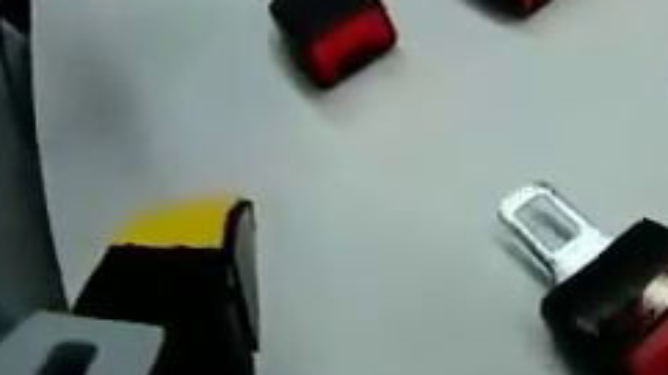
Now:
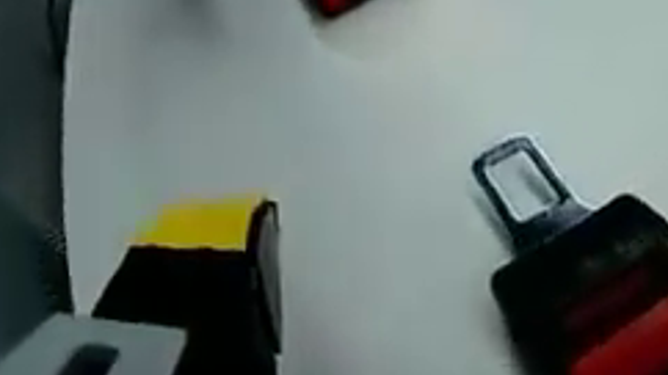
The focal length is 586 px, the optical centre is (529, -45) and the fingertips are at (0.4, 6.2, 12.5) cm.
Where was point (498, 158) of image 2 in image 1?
[519, 203]
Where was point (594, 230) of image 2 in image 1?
[622, 251]
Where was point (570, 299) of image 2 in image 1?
[612, 310]
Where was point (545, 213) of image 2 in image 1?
[571, 245]
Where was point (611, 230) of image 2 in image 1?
[637, 249]
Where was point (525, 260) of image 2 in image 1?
[567, 284]
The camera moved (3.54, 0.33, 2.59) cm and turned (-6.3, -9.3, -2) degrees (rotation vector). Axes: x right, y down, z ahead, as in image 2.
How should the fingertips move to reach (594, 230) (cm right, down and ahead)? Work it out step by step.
In image 1: (622, 251)
Lens distortion: large, but it mostly cancels out here
Without the rotation = (622, 251) rotated by (6.3, 9.3, 2) degrees = (707, 188)
Shift in x = 707 − 594 = 113 px
Pixels from centre = 707 − 529 = 178 px
Depth = (focal length × move right − pixels from centre × move ahead) / shift = (586 × 3.54 − 178 × 2.59) / 113 = (2074.44 − 461.02) / 113 = 1613.42 / 113 = 14.3 cm
Right of the camera ≈ 1.7 cm
Down from the camera ≈ 7.4 cm
From the fingertips = (right, down, depth) − fingertips = (1.7, 7.4, 14.3) − (0.4, 6.2, 12.5) = (1.3, 1.2, 1.8) cm
Between the fingers? no
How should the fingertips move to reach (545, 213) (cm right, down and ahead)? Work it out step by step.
In image 1: (571, 245)
Lens distortion: large, but it mostly cancels out here
Without the rotation = (571, 245) rotated by (6.3, 9.3, 2) degrees = (655, 177)
Shift in x = 655 − 545 = 110 px
Pixels from centre = 655 − 529 = 126 px
Depth = (focal length × move right − pixels from centre × move ahead) / shift = (586 × 3.54 − 126 × 2.59) / 110 = (2074.44 − 326.34) / 110 = 1748.1 / 110 = 15.9 cm
Right of the camera ≈ 0.4 cm
Down from the camera ≈ 7.5 cm
From the fingertips = (right, down, depth) − fingertips = (0.4, 7.5, 15.9) − (0.4, 6.2, 12.5) = (0.0, 1.3, 3.4) cm
Between the fingers? no
